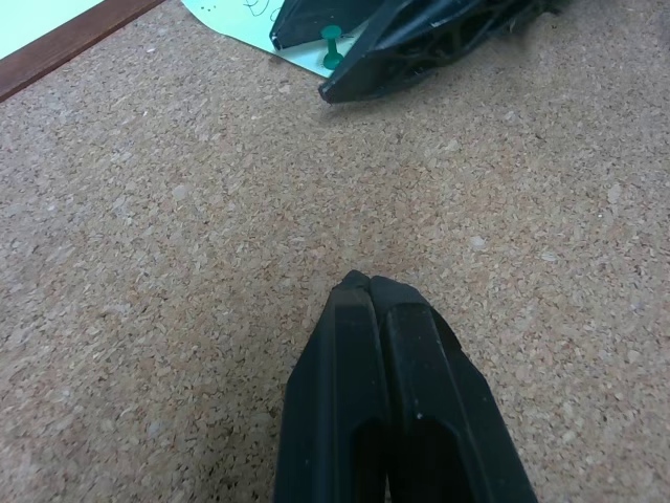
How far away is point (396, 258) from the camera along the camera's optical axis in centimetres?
11.4

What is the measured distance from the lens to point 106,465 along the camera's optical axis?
9.0 centimetres

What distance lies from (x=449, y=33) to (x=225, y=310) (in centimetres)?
10.9

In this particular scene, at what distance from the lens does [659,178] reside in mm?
126

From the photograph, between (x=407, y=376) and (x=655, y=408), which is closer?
(x=407, y=376)

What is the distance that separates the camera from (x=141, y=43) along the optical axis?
6.45 inches

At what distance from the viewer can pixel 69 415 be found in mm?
95

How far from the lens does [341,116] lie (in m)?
0.141

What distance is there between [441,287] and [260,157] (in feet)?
0.229

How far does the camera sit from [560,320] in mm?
104

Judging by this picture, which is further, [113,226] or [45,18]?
[45,18]

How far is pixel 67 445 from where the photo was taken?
0.303 ft

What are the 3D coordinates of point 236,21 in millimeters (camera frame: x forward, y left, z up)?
(169, 41, 97)

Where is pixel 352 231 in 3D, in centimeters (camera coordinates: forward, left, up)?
(11.8, -0.5, 0.6)

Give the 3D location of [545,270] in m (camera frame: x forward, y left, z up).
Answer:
(0.111, -0.058, -0.005)

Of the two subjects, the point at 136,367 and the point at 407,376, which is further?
the point at 136,367

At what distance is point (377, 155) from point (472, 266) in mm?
47

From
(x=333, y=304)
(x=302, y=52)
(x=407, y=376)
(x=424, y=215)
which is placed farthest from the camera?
(x=302, y=52)

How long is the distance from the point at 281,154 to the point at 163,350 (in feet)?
0.226

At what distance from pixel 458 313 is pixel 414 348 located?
0.044m

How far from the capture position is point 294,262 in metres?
0.114

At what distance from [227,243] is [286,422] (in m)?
0.067

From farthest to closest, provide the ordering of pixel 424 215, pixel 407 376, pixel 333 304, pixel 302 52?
pixel 302 52
pixel 424 215
pixel 333 304
pixel 407 376
